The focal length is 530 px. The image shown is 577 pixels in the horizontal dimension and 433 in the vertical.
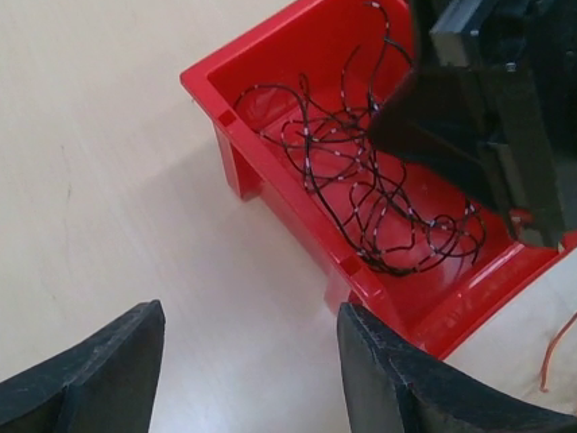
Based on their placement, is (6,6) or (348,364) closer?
(348,364)

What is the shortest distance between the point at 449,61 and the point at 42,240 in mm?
267

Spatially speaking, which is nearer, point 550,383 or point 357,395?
point 357,395

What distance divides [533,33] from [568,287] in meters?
0.224

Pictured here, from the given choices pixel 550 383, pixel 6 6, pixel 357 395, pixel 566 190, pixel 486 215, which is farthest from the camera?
pixel 6 6

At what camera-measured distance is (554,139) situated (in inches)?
5.01

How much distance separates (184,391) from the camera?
0.894 ft

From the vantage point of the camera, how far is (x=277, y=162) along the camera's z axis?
23.4cm

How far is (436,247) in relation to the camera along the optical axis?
0.973 ft

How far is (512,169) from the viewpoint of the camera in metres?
0.145

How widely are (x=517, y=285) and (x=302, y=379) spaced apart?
117mm

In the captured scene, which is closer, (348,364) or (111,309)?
(348,364)

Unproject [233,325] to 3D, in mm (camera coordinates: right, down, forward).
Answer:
(-30, 60, 286)

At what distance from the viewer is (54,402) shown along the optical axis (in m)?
0.077

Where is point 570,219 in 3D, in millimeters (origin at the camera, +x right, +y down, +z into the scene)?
(79, 1, 149)

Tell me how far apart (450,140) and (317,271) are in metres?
0.131

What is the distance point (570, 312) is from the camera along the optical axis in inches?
11.27

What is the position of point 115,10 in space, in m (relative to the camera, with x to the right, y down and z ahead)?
(-0.120, -0.143, 0.370)

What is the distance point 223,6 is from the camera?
369 millimetres

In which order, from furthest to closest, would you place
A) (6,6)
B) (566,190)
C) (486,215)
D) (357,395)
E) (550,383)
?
(6,6), (486,215), (550,383), (566,190), (357,395)

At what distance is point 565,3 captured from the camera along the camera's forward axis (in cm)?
11.4

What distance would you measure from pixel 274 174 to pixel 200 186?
0.323ft

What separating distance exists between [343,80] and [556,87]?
22.2 centimetres
